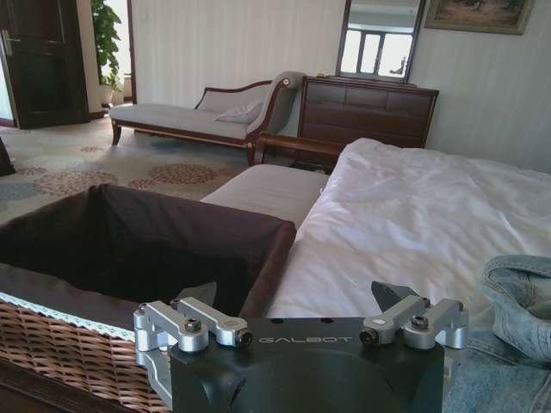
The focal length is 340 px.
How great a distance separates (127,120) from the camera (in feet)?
11.035

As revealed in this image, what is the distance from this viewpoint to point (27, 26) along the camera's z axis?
353.7 centimetres

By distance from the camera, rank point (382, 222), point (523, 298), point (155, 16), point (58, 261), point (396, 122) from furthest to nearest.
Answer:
point (155, 16) > point (396, 122) > point (382, 222) > point (58, 261) > point (523, 298)

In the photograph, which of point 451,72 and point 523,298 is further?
point 451,72

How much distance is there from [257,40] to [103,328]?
11.894ft

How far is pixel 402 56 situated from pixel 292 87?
115.2 centimetres

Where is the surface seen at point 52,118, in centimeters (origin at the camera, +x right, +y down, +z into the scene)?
(-264.0, -109.3, 396.0)

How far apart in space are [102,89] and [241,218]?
5.244m

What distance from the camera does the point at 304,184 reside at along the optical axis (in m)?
1.509

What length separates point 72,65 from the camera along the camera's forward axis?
405.7 cm

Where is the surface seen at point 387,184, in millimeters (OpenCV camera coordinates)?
(336, -80, 1022)

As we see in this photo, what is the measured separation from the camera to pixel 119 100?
5299 mm

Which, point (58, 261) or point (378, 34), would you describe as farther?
point (378, 34)

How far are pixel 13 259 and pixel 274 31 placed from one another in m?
3.482

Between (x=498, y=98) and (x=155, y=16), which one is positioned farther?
(x=155, y=16)

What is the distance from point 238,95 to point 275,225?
3241 millimetres

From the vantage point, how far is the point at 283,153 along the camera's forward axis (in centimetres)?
364.4

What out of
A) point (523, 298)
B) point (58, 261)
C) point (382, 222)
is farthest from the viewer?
point (382, 222)

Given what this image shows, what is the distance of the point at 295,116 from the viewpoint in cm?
350.1

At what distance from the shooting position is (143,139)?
3798mm

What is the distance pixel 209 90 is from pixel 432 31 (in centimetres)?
227.4

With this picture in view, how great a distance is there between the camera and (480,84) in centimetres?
311.2

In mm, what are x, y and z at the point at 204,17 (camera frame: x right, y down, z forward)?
(-755, -2033, 3537)
